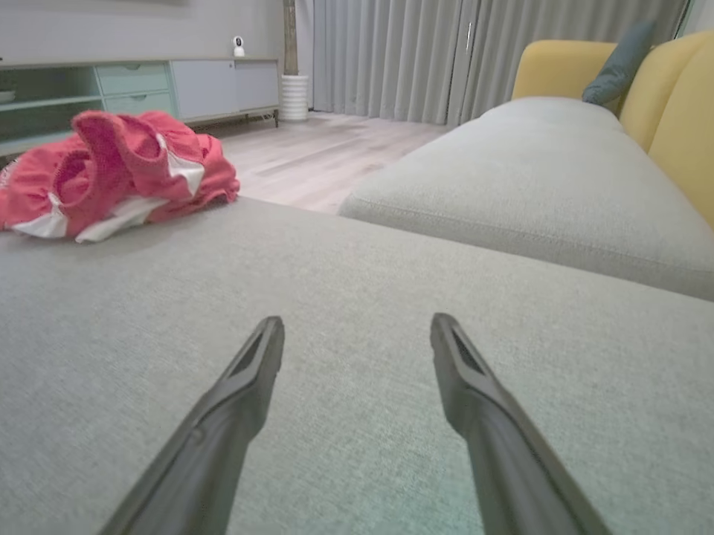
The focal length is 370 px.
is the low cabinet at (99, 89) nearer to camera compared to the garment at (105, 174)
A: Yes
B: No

B: No

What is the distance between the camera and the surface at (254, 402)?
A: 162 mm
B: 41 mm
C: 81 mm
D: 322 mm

C: 81 mm

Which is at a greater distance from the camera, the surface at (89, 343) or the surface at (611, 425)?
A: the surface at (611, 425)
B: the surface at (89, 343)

B: the surface at (89, 343)

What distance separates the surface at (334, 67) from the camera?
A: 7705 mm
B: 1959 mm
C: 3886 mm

C: 3886 mm

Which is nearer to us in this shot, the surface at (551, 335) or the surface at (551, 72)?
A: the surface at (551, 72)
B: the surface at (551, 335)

B: the surface at (551, 335)

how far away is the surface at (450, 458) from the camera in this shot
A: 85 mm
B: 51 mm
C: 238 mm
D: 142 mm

D: 142 mm

